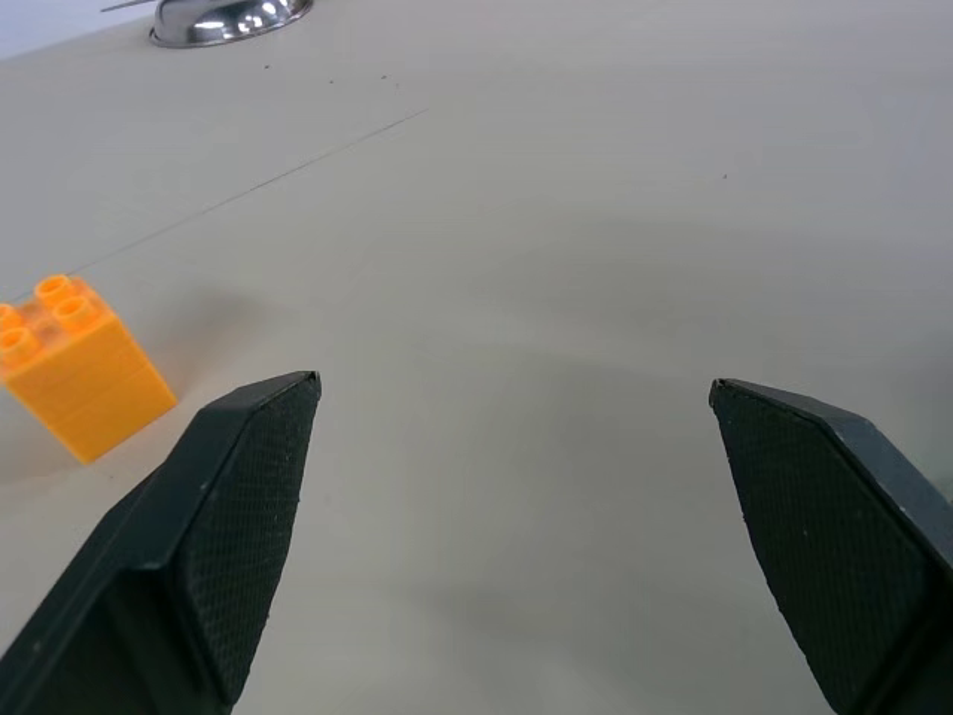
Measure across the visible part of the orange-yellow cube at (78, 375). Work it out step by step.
Physical size ~ 5.0 cm
Edge pixels: (25, 303), (124, 438)
Apparent size = sqrt((124 - 25)**2 + (438 - 303)**2) = 167 px
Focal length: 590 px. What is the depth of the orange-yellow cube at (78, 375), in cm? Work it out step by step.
Distance from the camera = focal length * physical size / apparent size = 590 * 5.0 / 167 = 17.7 cm
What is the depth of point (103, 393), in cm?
17.5
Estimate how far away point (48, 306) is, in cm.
17.4
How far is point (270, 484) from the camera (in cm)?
7.8
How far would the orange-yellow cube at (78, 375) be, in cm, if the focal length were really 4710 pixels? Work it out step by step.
Distance from the camera = focal length * physical size / apparent size = 4710 * 5.0 / 167 = 141.0 cm
